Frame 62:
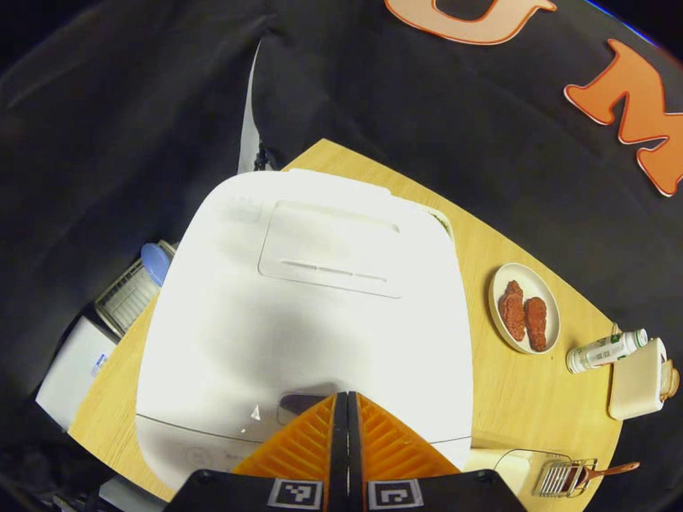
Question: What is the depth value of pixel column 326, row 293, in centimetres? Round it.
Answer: 20 cm

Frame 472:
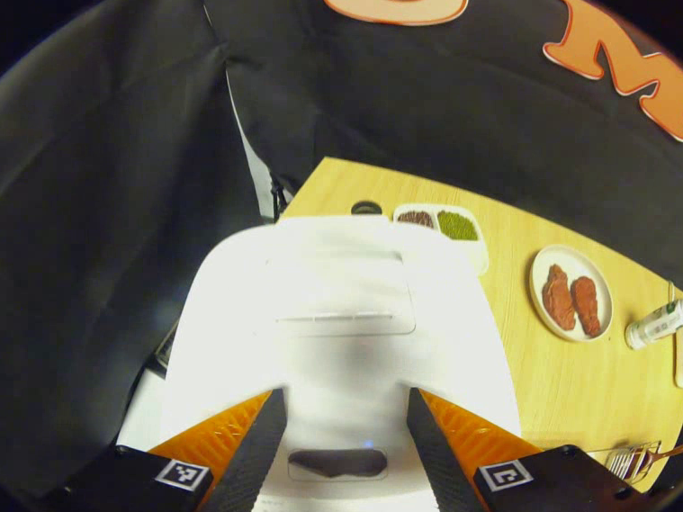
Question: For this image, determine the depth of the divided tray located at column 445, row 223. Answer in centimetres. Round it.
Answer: 46 cm

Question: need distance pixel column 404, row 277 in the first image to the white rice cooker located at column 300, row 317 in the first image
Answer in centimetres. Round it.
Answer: 9 cm

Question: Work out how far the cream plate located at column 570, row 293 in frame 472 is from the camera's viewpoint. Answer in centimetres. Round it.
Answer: 37 cm

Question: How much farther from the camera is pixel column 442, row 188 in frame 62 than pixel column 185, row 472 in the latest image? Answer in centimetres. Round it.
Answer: 62 cm

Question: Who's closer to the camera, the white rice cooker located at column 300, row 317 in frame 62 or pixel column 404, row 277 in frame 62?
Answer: the white rice cooker located at column 300, row 317 in frame 62

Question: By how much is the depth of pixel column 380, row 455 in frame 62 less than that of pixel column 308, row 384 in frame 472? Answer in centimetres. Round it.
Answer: 9 cm

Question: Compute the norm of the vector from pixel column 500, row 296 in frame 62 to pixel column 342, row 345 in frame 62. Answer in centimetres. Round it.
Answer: 39 cm

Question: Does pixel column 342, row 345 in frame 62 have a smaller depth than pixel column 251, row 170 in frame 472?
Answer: yes

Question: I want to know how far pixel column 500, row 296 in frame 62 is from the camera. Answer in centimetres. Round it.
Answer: 45 cm

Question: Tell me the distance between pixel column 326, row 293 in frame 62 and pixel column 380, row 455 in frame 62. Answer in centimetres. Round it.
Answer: 13 cm

